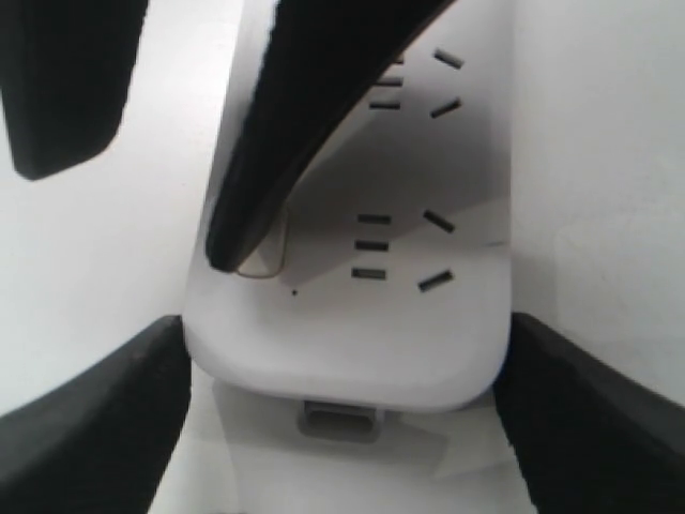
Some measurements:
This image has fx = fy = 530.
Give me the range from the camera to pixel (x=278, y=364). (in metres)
0.11
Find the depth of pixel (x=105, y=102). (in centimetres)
11
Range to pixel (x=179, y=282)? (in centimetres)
15
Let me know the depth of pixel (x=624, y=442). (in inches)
3
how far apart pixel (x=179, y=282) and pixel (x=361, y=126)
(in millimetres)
67
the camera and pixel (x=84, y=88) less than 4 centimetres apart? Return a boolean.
false
